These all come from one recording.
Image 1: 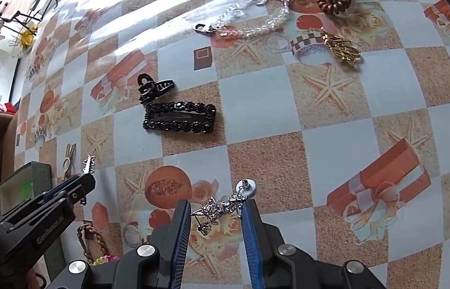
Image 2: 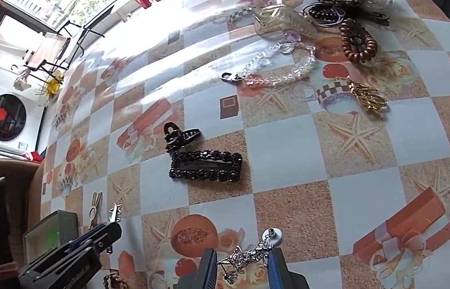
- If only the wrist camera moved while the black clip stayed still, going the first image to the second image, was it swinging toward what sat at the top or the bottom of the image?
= the top
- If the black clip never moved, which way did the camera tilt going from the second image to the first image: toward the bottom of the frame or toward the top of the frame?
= toward the bottom of the frame
